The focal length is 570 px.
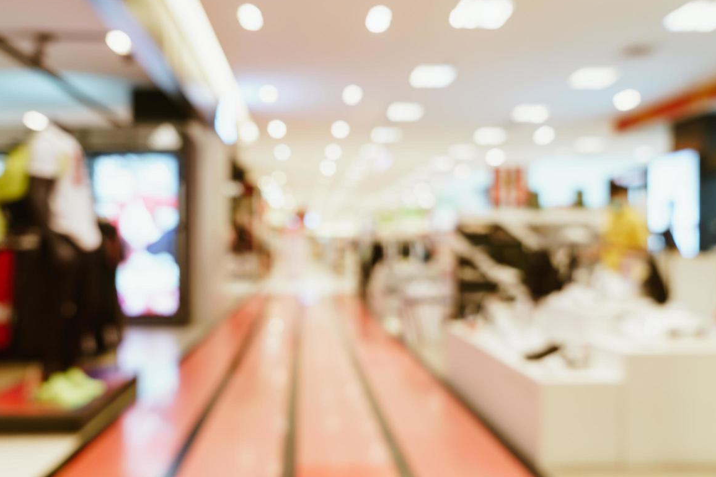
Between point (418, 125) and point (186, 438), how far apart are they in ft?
25.8

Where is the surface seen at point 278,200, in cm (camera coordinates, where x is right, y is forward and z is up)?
(-406, 2893, 193)

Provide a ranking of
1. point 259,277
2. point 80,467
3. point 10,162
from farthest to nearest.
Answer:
point 259,277 → point 10,162 → point 80,467

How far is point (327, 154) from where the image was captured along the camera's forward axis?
1358 centimetres

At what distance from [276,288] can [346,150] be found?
4.44 metres

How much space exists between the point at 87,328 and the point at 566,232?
446cm

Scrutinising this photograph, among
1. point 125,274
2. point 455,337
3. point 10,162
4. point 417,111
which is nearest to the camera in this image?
point 10,162

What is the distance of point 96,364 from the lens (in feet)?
17.0

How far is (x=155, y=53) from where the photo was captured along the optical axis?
5192 millimetres

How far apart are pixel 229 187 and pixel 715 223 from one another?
9.07 meters

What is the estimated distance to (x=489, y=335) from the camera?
4.35 m

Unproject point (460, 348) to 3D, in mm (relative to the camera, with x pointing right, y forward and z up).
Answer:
(808, 4562, -877)

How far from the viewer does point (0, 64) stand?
21.4 ft

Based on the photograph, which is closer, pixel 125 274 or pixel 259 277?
pixel 125 274

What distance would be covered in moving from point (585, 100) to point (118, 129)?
672cm

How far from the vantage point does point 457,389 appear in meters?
4.56

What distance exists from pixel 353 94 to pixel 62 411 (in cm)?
574

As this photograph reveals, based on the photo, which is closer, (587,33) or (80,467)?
(80,467)

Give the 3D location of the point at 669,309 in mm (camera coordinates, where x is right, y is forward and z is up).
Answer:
(1981, 3752, -456)

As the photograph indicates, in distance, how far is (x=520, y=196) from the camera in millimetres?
11848

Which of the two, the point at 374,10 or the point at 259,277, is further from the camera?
the point at 259,277

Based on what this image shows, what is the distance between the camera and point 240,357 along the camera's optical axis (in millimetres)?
5821

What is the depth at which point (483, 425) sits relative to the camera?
3690 mm
